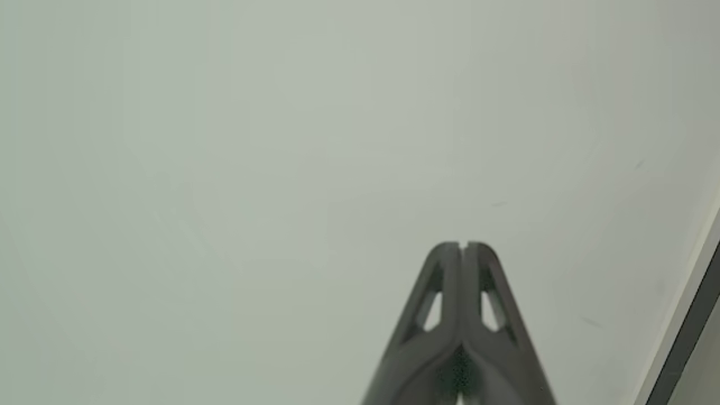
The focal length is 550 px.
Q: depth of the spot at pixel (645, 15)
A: 565 mm
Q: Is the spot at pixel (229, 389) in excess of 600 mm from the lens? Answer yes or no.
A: yes
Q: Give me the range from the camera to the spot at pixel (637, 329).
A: 801 mm
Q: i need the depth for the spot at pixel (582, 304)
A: 785 mm
